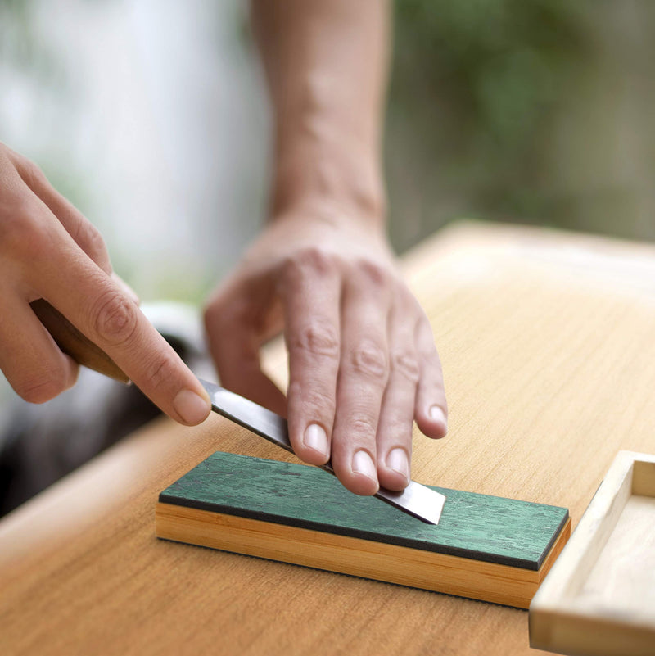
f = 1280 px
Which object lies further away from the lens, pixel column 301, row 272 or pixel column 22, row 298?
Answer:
Pixel column 301, row 272
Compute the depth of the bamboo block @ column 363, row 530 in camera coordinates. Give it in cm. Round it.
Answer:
51 cm
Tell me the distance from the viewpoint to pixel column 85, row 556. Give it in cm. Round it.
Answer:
53 cm
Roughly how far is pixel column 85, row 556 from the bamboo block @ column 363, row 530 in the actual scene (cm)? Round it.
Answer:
12 cm
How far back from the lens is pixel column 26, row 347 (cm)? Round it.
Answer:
55 cm
